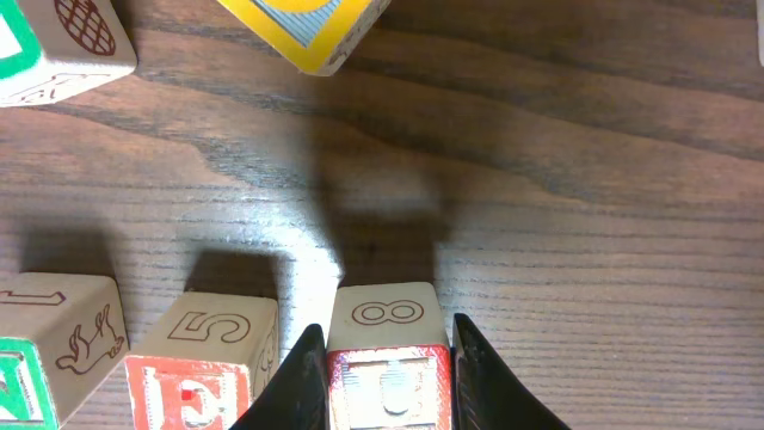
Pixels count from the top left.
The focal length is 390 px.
Q1. I'm aiming for the cube seen at column 203, row 363: left or right from here?
A1. Left

